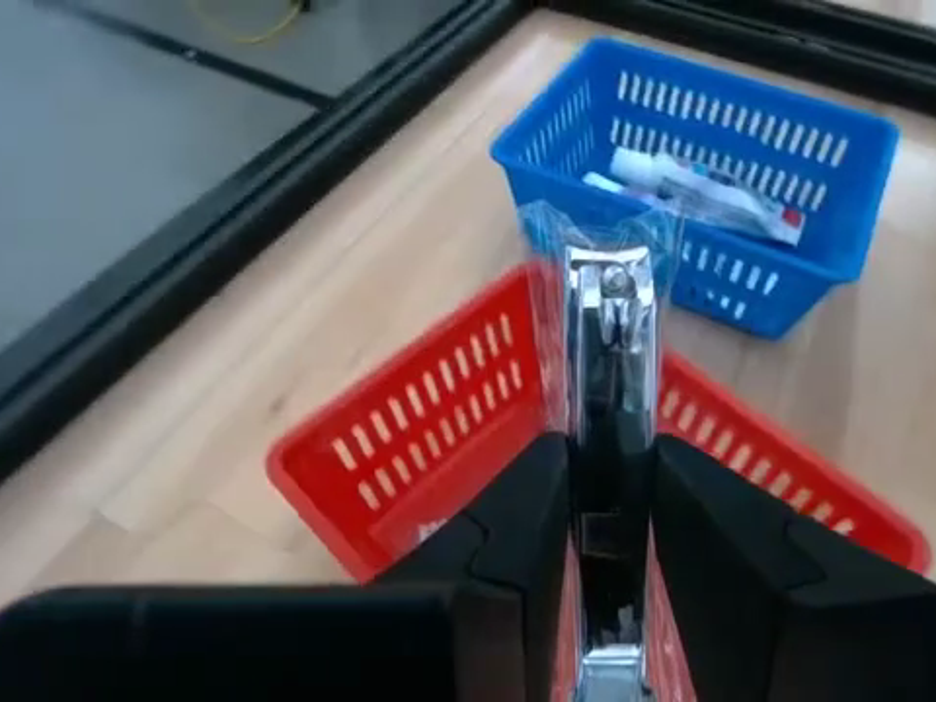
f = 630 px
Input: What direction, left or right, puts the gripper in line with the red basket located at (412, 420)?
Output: Left.
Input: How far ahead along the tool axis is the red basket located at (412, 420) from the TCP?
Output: 8.7 centimeters.
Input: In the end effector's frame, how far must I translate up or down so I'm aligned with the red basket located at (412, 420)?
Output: Down 3.2 centimeters.
